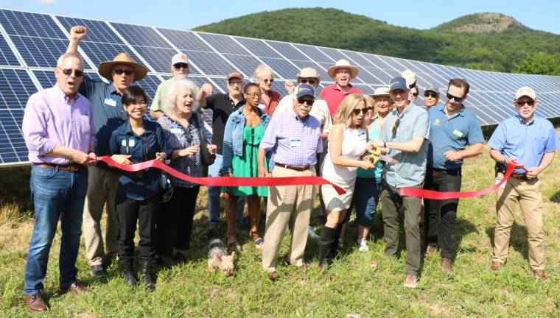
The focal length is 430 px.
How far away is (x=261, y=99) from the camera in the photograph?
17.8ft

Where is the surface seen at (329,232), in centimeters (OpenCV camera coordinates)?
(54, 81, 465)

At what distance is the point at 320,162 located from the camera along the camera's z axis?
586 cm

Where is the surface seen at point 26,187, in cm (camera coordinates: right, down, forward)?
(-426, 48, 716)

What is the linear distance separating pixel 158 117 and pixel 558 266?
501cm

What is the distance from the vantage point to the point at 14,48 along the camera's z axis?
7.26m

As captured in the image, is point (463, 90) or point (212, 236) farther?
point (212, 236)

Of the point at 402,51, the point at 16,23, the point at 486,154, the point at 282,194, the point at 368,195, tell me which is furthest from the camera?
the point at 402,51

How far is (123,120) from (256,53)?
7.85 m

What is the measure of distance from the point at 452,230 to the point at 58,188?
4.11 m

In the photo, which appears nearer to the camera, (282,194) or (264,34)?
(282,194)

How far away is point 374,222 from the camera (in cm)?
638

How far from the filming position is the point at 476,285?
4.54 m

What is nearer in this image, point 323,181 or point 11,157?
point 323,181

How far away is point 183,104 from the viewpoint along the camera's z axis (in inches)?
167

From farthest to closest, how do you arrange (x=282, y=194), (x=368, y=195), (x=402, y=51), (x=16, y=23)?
(x=402, y=51) > (x=16, y=23) > (x=368, y=195) > (x=282, y=194)

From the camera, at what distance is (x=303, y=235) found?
15.4 ft

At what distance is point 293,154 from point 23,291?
112 inches

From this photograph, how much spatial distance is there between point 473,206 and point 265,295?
4.48 meters

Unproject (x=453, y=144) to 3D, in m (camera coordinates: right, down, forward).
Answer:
(1.94, -0.16, 4.75)

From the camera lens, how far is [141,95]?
3.83 meters

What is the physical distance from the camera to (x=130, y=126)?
3898mm

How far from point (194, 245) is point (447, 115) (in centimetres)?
344
